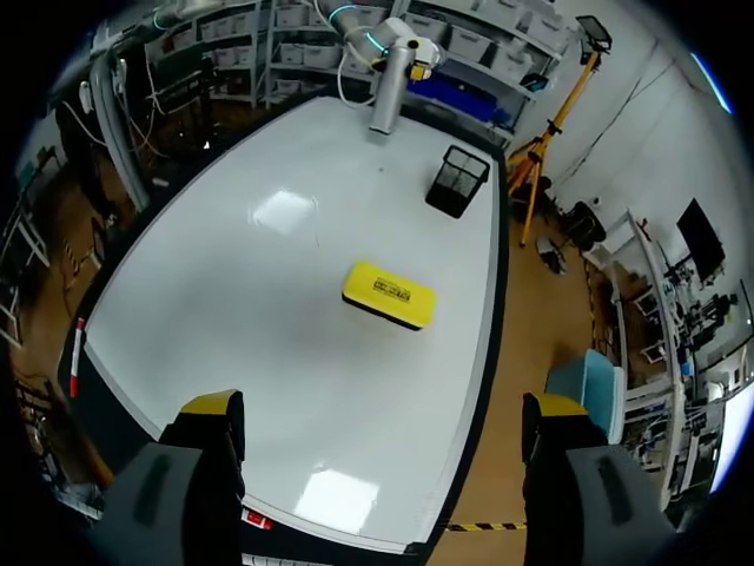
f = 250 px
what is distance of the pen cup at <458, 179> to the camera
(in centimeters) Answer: 36.4
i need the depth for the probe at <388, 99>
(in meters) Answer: 0.366
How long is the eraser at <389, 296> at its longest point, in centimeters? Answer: 11.3
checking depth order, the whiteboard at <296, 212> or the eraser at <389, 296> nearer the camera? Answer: eraser
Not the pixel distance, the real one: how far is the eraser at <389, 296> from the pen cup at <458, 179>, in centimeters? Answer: 23.1
